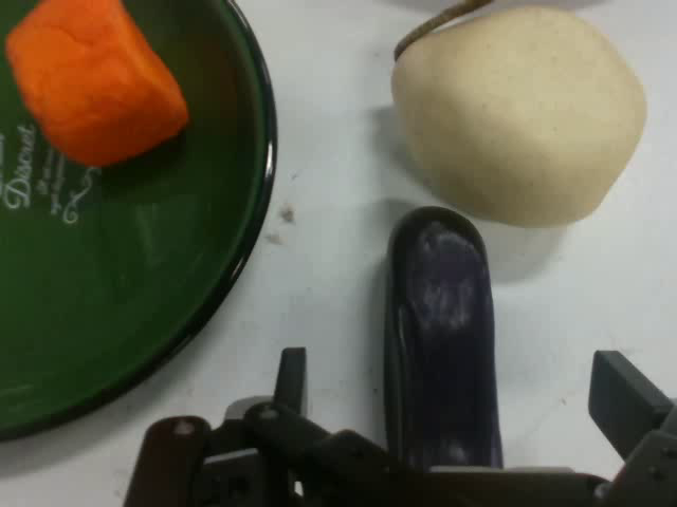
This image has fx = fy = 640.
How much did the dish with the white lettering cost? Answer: The photo can't tell me what the dish cost.
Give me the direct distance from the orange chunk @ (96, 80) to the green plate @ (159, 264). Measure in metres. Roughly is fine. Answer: 0.08 meters.
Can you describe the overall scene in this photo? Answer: A dark gripper reaches over a white surface, with a dark purple eggplant-like object between its fingers. A pale, rounded object with a brown stem lies nearby. To the left, a green dish with a dark rim holds an orange chunk.
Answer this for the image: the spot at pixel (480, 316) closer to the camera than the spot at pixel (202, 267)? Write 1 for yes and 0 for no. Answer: 1
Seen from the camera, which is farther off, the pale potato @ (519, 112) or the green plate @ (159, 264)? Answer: The green plate.
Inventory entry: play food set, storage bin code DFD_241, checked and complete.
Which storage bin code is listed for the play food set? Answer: DFD_241
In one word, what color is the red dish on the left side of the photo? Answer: Green
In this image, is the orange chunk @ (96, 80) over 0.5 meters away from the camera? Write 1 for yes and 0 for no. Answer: 0
